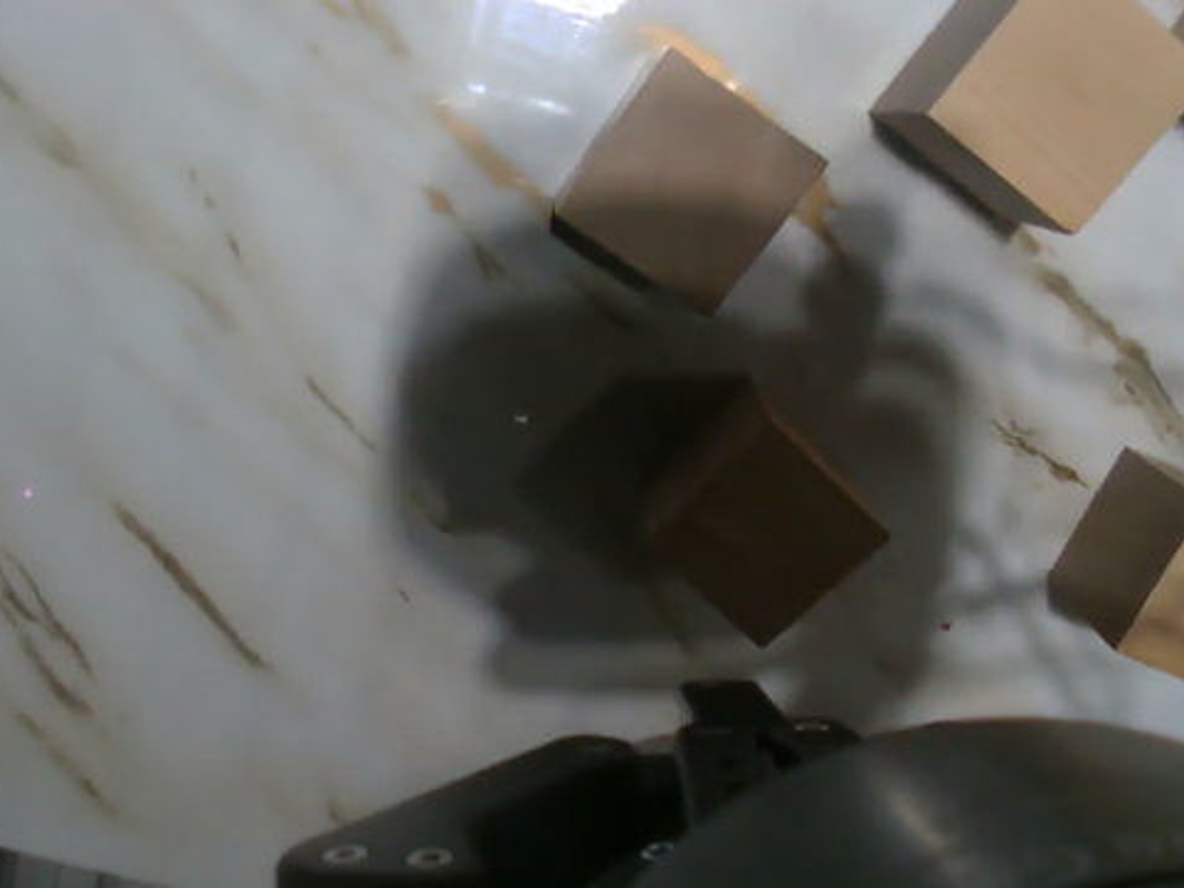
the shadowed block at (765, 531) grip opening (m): 0.068
